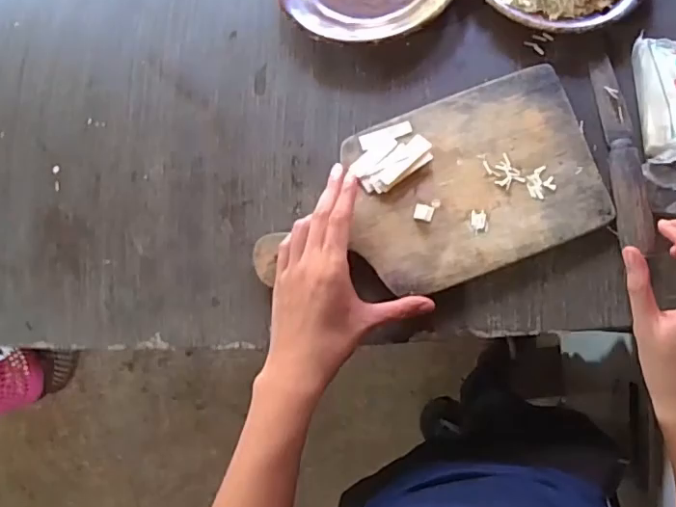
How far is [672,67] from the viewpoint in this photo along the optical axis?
441mm

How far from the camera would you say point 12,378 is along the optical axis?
1634 millimetres

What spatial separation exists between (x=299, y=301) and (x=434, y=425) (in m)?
1.044

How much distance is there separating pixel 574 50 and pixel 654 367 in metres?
0.307

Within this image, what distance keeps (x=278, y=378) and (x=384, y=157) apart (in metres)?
0.215

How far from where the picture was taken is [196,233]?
58.4 centimetres

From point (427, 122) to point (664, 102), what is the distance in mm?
219

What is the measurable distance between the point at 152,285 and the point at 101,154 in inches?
6.53

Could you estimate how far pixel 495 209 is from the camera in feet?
1.668

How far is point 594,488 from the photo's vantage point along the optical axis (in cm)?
50.9

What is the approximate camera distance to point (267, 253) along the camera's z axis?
54.8 cm

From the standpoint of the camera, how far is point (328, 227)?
495 millimetres

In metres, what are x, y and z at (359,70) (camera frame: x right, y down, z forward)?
(0.018, -0.179, 0.564)

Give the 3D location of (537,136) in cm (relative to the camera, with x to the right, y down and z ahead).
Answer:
(17.6, -10.5, 50.0)

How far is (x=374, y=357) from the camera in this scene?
148.5 centimetres

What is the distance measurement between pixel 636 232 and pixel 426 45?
0.881ft

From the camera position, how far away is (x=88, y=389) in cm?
169.4

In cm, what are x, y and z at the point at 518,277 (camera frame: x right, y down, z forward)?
(16.0, 2.2, 51.0)
